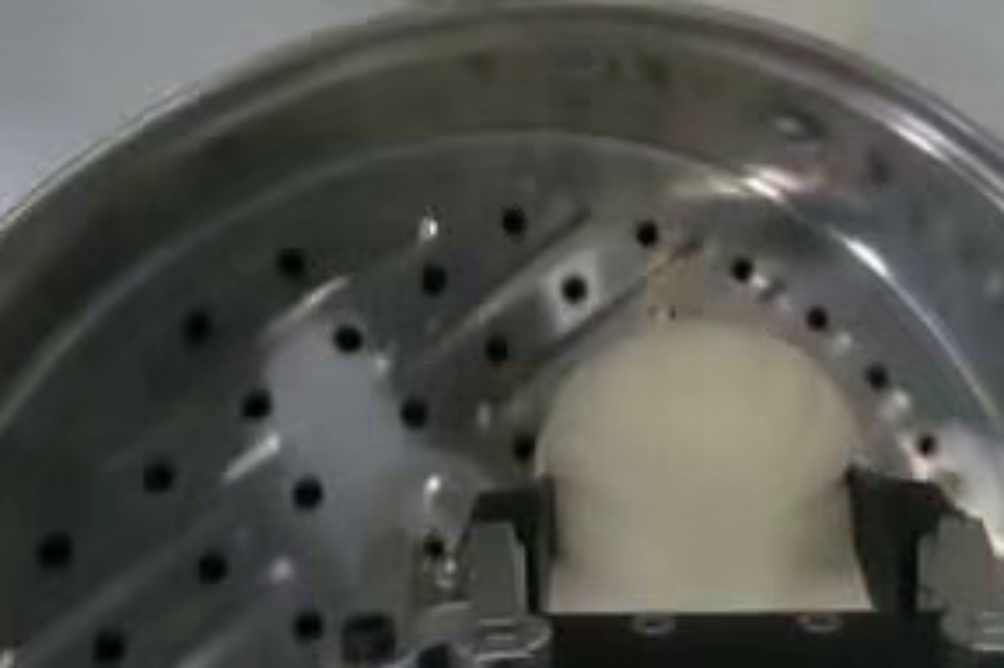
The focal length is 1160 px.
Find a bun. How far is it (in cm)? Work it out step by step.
Pixel: (701, 414)
Opposite edges: (543, 465), (844, 465)
Size in pixels = 844 − 543 = 301 px
True size ≈ 6.1 cm
Distance = focal length × true size ÷ size in pixels = 1160 × 6.1 ÷ 301 = 23.5 cm
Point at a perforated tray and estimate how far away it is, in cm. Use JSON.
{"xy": [155, 522], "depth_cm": 24.8}
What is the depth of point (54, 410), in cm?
24.1
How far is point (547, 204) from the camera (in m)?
0.295
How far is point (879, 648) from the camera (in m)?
0.158
